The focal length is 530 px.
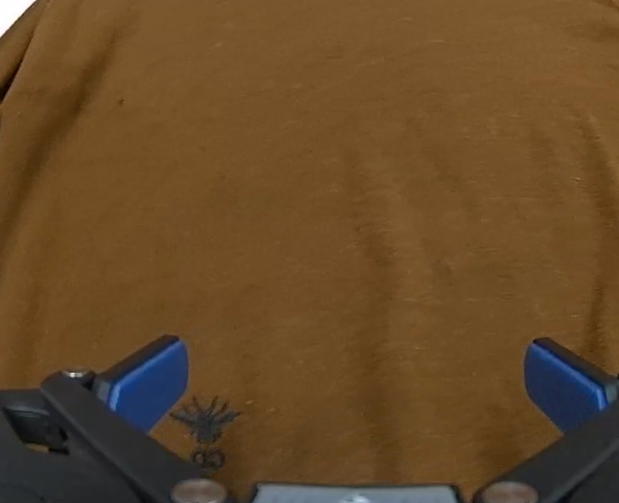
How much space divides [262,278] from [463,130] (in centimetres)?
13.1

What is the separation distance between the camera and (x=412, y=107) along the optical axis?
0.901ft

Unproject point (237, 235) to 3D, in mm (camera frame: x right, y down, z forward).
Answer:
(-33, -7, 247)

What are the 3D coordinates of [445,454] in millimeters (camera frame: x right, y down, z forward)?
(54, 84, 202)

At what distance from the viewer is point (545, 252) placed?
24.0cm

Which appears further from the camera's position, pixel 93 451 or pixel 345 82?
pixel 345 82

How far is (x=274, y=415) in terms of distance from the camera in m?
0.21

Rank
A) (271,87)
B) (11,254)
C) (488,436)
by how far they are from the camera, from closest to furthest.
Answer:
(488,436)
(11,254)
(271,87)

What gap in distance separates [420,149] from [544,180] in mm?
68

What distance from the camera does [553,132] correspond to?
267mm

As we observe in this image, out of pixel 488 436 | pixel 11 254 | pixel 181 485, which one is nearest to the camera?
pixel 181 485

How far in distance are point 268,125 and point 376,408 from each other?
0.15 m

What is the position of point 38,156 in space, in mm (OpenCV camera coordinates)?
(-146, -48, 256)

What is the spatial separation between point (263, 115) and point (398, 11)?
0.359 feet

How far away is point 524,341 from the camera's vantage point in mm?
223

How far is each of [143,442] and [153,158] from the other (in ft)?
0.68

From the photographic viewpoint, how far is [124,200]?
0.828ft

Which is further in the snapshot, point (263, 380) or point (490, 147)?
point (490, 147)

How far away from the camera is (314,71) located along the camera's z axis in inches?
11.13

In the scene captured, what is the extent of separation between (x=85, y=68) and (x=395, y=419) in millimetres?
244

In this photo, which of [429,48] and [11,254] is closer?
[11,254]

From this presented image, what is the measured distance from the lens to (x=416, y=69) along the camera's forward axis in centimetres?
28.3

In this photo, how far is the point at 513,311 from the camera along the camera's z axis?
0.751 feet
